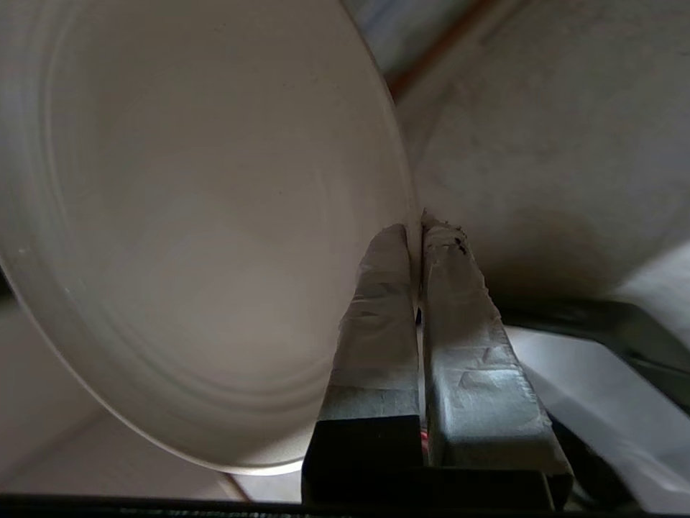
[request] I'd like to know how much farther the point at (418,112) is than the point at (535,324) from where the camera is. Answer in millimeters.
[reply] about 224 millimeters
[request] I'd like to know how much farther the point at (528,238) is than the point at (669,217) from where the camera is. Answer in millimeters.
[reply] about 100 millimeters
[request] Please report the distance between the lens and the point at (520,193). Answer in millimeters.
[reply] about 673 millimeters
